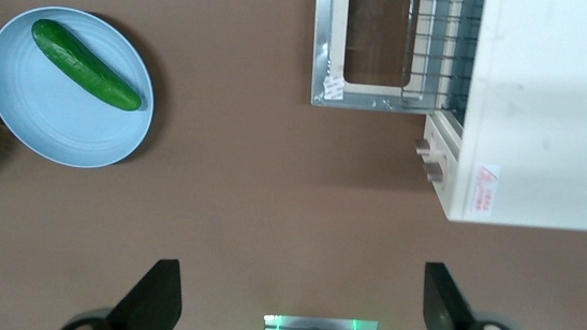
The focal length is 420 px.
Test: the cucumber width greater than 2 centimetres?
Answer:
Yes
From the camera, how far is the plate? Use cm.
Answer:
59.8 centimetres
